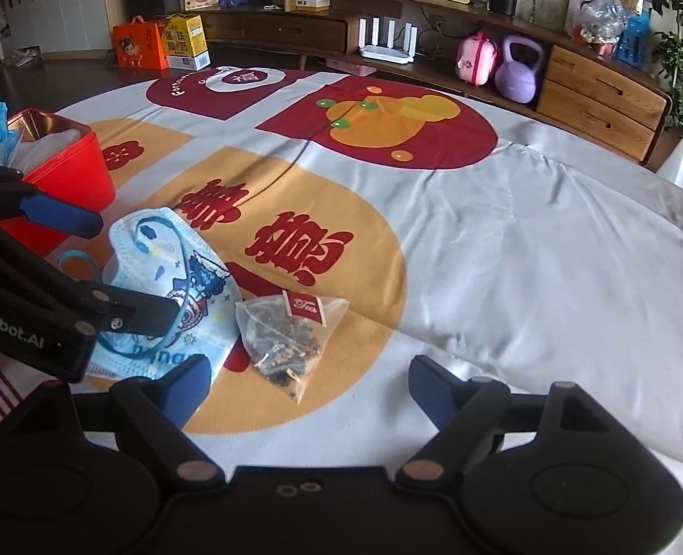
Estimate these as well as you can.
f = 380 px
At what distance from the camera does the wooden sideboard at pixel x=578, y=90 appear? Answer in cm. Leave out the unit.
112.4
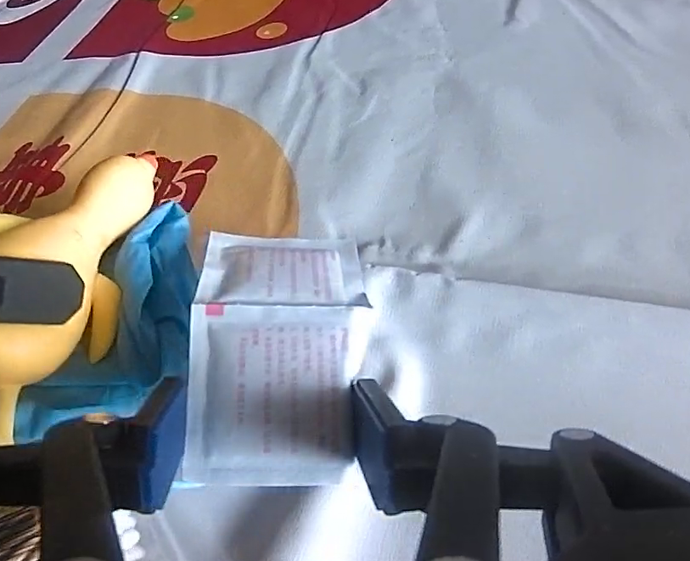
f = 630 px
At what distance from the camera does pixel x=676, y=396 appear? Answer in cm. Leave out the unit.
18.7
